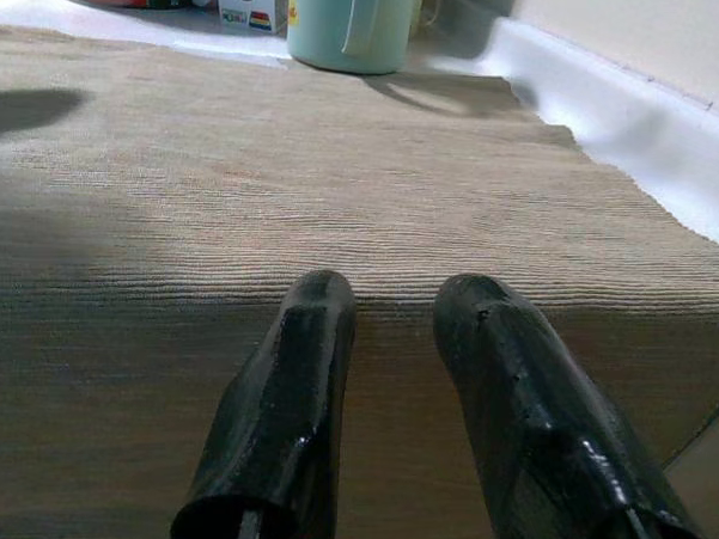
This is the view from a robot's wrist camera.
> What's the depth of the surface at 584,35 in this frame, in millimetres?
293 mm
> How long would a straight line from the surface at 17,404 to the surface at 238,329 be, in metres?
0.067 m
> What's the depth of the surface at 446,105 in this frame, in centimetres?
27.8 cm
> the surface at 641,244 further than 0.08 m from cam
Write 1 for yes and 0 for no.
1
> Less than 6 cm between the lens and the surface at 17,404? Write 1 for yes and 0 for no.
0
